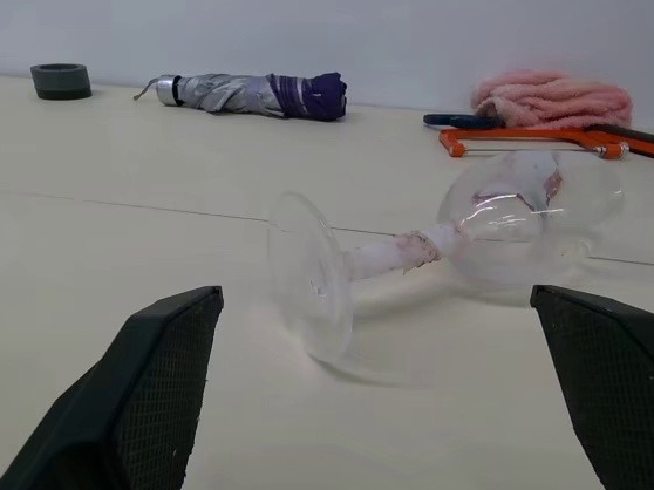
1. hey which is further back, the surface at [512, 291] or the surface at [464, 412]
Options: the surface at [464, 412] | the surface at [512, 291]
the surface at [512, 291]
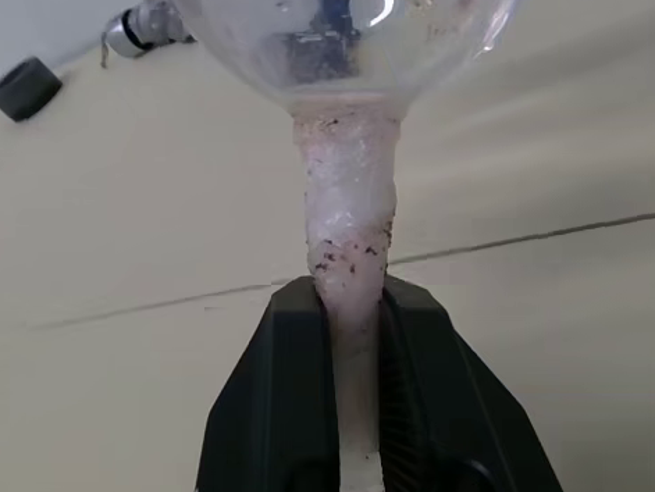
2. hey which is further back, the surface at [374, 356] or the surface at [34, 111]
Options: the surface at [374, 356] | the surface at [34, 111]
the surface at [34, 111]
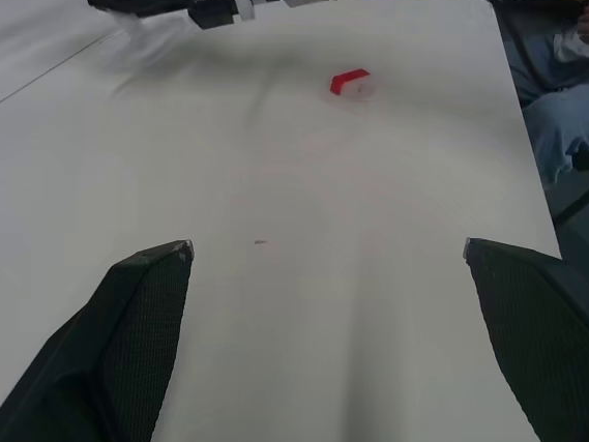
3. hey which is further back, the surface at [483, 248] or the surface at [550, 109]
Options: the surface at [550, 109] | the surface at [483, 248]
the surface at [550, 109]
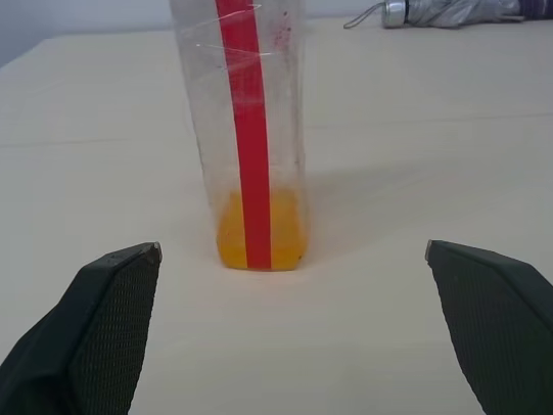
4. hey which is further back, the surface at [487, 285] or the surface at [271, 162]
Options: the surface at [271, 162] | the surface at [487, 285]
the surface at [271, 162]
